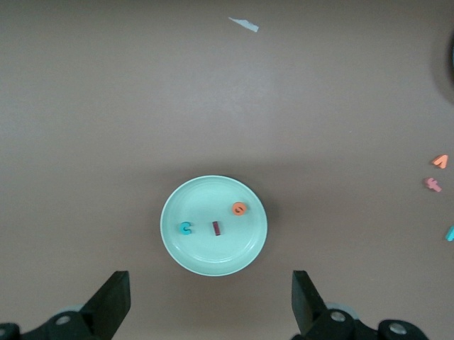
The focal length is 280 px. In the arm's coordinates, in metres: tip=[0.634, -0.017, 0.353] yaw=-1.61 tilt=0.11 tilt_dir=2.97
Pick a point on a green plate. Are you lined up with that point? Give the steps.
Green plate: at (202, 201)
Going straight down, the gripper lands at: (226, 169)
Gap right in the image ≈ -0.047 m
Gap up in the image ≈ -0.060 m
Image right, in the arm's axes = (cos(yaw), sin(yaw)) = (cos(-1.61), sin(-1.61)) = (-0.039, -0.999)
Image up, in the arm's axes = (-sin(yaw), cos(yaw)) = (0.999, -0.039)
Move = gap right * image right + gap up * image up = -0.047 * (-0.039, -0.999) + (-0.060) * (0.999, -0.039) = (-0.058, 0.049) m
Goal = tip + move = (0.634, -0.017) + (-0.058, 0.049) = (0.576, 0.032) m
Distance to move = sqrt((-0.058)^2 + 0.049^2) = 0.076 m
Lined up (within 0.02 m)? 0.076 >= 0.02, so no
